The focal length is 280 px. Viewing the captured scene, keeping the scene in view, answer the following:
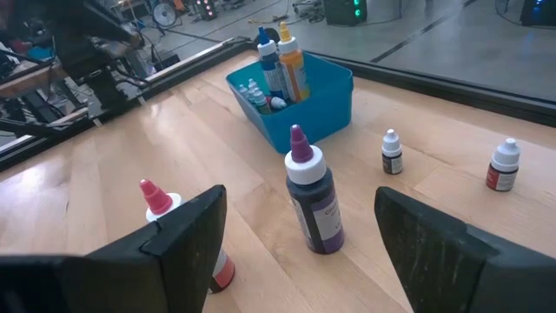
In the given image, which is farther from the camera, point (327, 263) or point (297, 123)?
point (297, 123)

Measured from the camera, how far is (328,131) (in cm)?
36.1

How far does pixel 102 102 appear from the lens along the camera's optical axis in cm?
63.9

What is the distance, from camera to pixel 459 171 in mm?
264

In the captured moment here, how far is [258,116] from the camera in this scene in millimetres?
329

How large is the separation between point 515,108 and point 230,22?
14.617 feet

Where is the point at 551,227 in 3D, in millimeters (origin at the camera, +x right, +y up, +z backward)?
(199, -52, -203)

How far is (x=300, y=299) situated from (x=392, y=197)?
155mm

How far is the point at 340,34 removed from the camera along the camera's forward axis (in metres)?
3.06

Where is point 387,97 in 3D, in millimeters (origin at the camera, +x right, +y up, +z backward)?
(154, 82, -393)

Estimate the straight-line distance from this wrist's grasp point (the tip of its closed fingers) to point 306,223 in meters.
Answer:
0.11

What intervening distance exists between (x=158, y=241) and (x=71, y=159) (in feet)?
1.99

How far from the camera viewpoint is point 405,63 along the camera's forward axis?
2.13 meters

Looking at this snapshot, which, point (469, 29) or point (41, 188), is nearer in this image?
point (41, 188)

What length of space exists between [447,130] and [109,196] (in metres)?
0.45

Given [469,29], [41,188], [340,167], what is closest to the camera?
[340,167]

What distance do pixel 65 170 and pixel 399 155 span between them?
0.56 metres

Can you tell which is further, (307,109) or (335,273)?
(307,109)

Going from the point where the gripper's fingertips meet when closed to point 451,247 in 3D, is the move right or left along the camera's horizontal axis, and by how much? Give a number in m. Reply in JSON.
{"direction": "right", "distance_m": 0.031}

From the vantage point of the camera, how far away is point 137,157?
468mm

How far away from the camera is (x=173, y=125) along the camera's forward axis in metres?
0.53

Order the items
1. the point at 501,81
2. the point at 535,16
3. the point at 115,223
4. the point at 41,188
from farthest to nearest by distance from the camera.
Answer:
the point at 535,16 > the point at 501,81 > the point at 41,188 > the point at 115,223

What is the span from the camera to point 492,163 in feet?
0.76

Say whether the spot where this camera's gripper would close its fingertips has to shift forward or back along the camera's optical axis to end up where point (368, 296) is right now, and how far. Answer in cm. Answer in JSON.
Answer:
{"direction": "forward", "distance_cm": 9.2}

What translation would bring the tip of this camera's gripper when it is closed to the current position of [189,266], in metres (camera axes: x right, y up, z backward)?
(-0.033, -0.010, 0.038)

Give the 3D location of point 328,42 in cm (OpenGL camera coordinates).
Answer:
(53.9, 121.3, -297.6)

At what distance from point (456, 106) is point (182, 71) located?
2.015ft
